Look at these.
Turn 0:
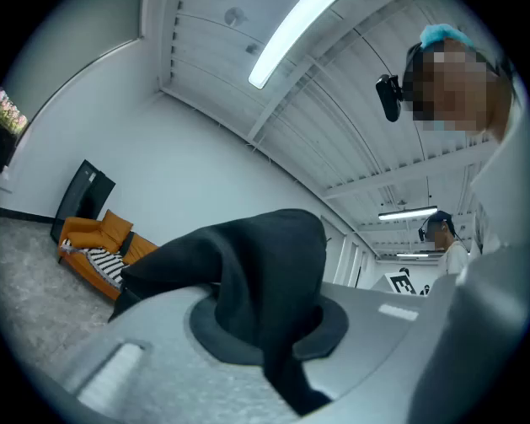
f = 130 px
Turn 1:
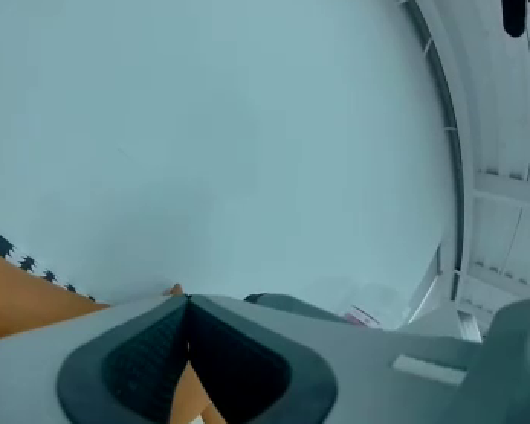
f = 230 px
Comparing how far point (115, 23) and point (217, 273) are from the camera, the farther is point (217, 273).
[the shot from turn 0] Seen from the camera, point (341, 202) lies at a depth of 2.88 meters.
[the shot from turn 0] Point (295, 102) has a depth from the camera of 1.32 meters.
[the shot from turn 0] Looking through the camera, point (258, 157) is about 2.22 meters away.
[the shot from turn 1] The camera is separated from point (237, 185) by 0.69 meters.
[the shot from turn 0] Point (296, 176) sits 2.37 meters from the camera.
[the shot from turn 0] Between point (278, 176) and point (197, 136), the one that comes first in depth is point (197, 136).
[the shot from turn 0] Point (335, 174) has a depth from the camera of 2.18 meters.
